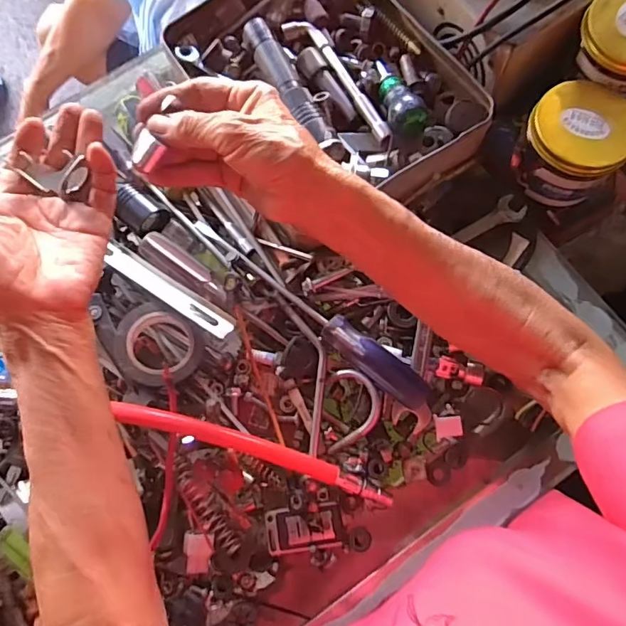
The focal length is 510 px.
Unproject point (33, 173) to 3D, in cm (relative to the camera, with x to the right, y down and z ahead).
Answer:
(-19.6, -9.8, 35.5)

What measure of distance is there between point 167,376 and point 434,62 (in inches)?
13.96

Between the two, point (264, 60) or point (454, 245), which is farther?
point (264, 60)

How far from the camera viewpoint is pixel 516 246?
0.432 metres

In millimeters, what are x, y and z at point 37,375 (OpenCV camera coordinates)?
(-169, 39, 311)

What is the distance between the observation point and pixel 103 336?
1.338ft

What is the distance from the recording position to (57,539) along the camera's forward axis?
0.298 metres

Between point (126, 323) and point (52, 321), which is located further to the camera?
point (126, 323)

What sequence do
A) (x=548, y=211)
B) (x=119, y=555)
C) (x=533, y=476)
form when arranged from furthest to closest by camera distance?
(x=548, y=211)
(x=533, y=476)
(x=119, y=555)

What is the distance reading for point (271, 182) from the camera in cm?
32.0

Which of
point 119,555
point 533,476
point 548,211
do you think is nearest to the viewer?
point 119,555

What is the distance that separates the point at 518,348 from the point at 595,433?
78 mm

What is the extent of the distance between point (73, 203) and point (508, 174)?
0.366 meters

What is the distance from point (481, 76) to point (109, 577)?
48.9 centimetres

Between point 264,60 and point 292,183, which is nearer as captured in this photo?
point 292,183

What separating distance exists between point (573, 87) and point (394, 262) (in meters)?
0.232

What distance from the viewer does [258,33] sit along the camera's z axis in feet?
1.437

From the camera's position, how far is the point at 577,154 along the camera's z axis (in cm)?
40.0

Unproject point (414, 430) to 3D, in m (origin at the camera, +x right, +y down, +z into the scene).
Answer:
(0.079, 0.091, 0.393)

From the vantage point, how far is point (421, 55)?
46.0cm

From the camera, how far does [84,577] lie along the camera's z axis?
0.965 feet

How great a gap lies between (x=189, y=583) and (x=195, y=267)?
241 mm

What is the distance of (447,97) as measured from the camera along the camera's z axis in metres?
0.447
